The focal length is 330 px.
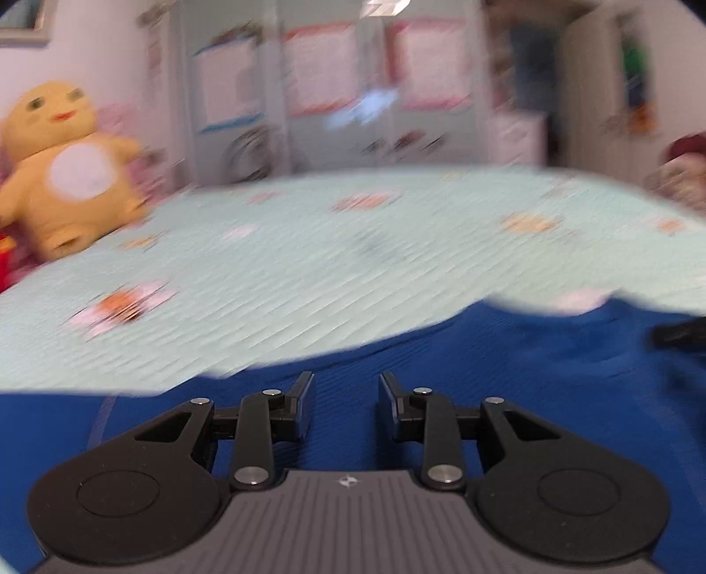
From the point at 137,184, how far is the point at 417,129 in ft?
5.38

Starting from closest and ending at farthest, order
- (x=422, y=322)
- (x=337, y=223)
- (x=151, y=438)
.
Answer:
(x=151, y=438) → (x=422, y=322) → (x=337, y=223)

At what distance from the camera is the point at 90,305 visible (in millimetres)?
325

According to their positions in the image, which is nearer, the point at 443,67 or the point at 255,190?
the point at 255,190

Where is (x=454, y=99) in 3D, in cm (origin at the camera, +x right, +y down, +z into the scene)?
(68.9, -129.2, 175.1)

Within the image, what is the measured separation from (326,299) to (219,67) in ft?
7.33

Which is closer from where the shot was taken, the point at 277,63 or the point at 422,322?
the point at 422,322

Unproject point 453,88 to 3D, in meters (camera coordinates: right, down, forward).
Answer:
(0.679, -1.360, 1.716)

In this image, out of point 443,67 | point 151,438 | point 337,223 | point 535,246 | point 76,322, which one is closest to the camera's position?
point 151,438

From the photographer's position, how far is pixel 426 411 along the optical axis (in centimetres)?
9.4

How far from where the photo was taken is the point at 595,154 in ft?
6.45

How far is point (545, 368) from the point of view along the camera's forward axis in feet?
0.51

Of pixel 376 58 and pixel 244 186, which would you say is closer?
pixel 244 186

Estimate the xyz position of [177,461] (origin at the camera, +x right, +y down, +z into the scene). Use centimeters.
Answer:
(-3.9, 3.7, 6.1)

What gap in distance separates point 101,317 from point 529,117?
8.064 feet

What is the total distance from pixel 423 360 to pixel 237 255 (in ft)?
1.07

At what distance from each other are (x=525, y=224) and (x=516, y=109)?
1.97 metres

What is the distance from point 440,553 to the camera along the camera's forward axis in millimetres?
40

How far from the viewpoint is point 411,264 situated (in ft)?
1.12

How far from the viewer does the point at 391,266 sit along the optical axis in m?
0.34

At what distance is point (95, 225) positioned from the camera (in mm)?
691

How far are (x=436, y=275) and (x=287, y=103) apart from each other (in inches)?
78.94

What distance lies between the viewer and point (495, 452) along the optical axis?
0.244 feet
